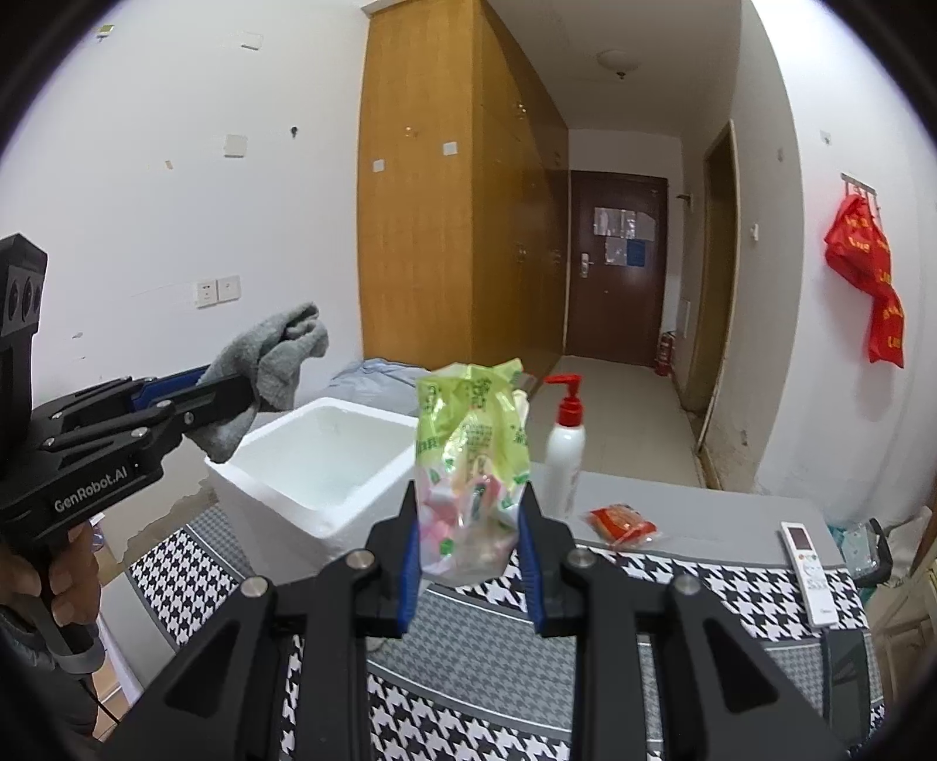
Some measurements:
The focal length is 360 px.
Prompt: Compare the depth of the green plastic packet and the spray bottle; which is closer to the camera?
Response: green plastic packet

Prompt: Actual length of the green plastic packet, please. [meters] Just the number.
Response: 0.072

